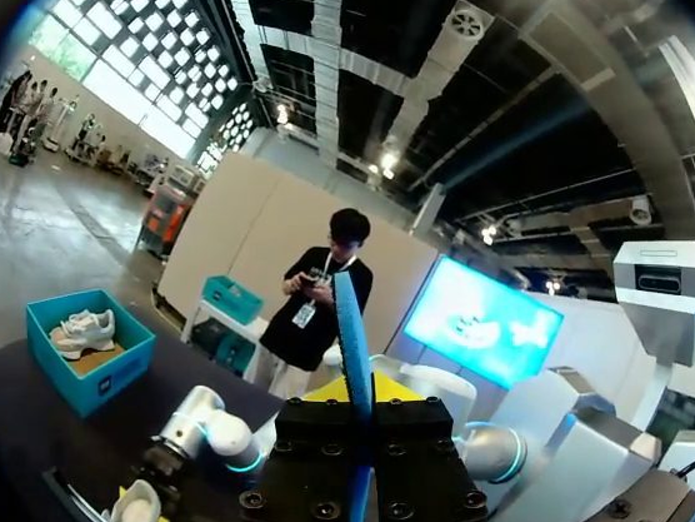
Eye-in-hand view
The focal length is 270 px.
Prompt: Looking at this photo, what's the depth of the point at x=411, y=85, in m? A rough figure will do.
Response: 3.07

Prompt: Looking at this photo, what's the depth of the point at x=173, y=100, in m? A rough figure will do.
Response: 4.71

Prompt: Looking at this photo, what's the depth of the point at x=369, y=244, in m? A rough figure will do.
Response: 2.16

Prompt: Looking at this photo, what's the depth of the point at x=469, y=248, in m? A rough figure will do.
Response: 6.82

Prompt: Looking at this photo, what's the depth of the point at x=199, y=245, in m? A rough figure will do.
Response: 2.36

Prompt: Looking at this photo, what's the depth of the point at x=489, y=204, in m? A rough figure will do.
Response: 5.34

